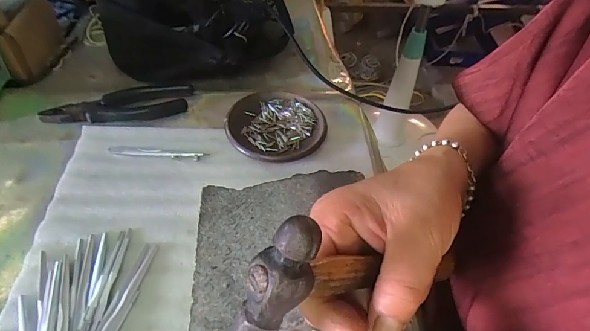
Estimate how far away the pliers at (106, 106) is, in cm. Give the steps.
Edge pixels: (38, 112), (188, 104)
Physical span parallel to the image plane ≈ 17.6 cm
Apparent span = √((188 - 38)² + (112 - 104)²) = 150 px
Focal length ≈ 360 px
Depth = focal length · physical span / apparent span = 360 · 17.6 / 150 = 42.2 cm
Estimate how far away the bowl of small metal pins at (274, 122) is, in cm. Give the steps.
Edge pixels: (224, 126), (327, 126)
Physical span parallel to the image plane ≈ 12.1 cm
Apparent span = 327 - 224 = 103 px
Depth = focal length · physical span / apparent span = 360 · 12.1 / 103 = 42.3 cm
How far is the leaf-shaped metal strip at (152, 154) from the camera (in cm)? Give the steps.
Edge pixels: (108, 149), (203, 156)
Physical span parallel to the image plane ≈ 10.4 cm
Apparent span = √((203 - 108)² + (156 - 149)²) = 95 px
Depth = focal length · physical span / apparent span = 360 · 10.4 / 95 = 39.4 cm
